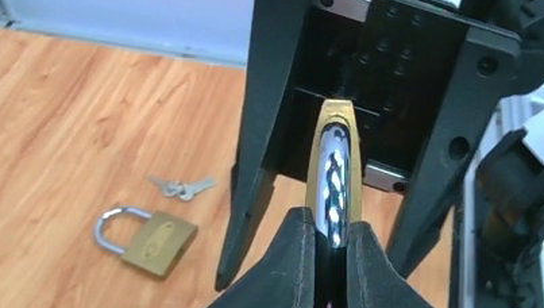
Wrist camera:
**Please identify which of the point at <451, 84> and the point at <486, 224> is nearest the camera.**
the point at <451, 84>

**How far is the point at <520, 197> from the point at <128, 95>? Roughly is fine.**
506 millimetres

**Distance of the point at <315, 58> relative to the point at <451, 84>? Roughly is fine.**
58 millimetres

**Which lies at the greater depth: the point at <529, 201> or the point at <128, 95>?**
the point at <128, 95>

